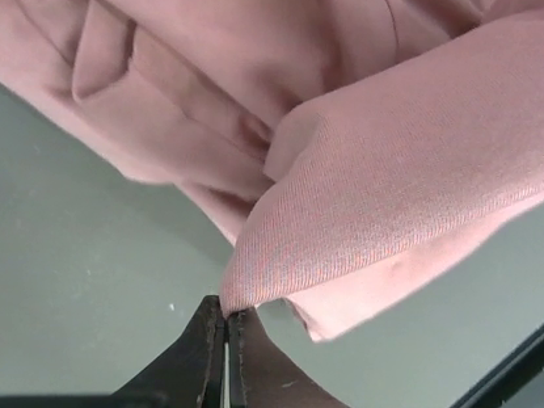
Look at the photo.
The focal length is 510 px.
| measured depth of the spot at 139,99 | 167 millimetres |
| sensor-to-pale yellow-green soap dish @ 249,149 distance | can't see any pale yellow-green soap dish |
